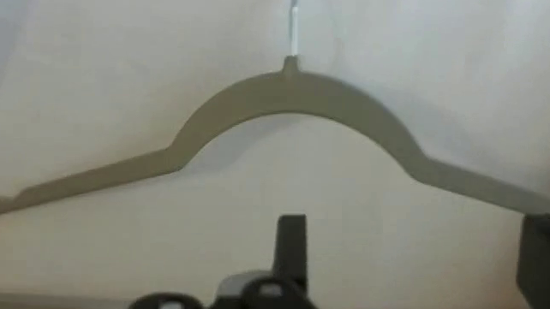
Input: is the spot at (x=165, y=108) nearer to camera compared to the spot at (x=163, y=297)
Output: No.
Input: Let me check the distance from the spot at (x=213, y=2) to the spot at (x=161, y=100). Report lengths in centimetres. Use a full sentence.
Output: Going straight from the spot at (x=213, y=2) to the spot at (x=161, y=100) covers 6.0 centimeters.
Input: Where along the depth axis is the spot at (x=325, y=32), counting from the camera (centimetres)? Use a full sentence.
Output: Looking through the camera, the spot at (x=325, y=32) is about 33.9 centimeters away.
Input: Give the 3D distance separating the spot at (x=163, y=297) and the spot at (x=165, y=108). Report lengths in centimetres. Use a full sentence.
Output: The spot at (x=163, y=297) and the spot at (x=165, y=108) sit about 23.9 centimeters from each other.
